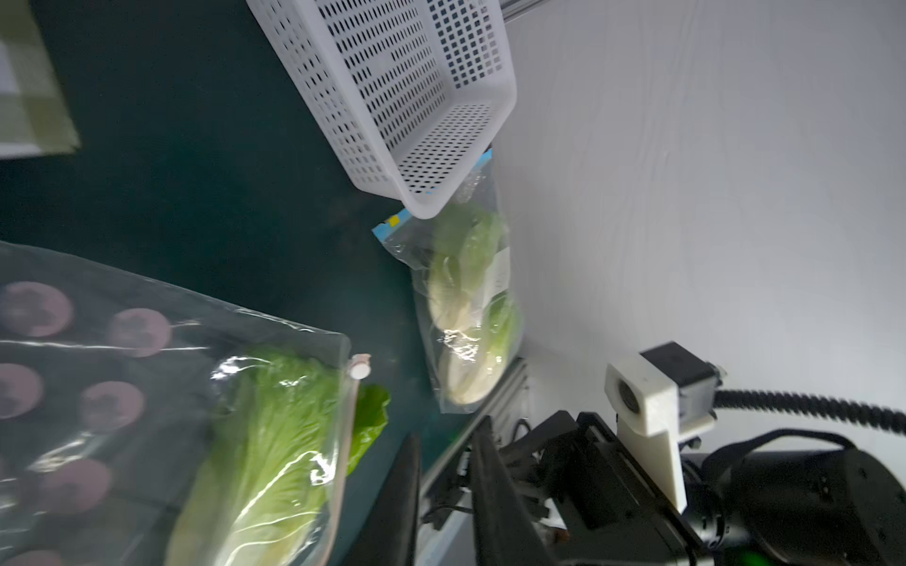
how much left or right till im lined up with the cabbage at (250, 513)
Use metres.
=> Left: 0.127 m
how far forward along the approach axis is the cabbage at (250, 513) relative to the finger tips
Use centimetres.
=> About 5.4 cm
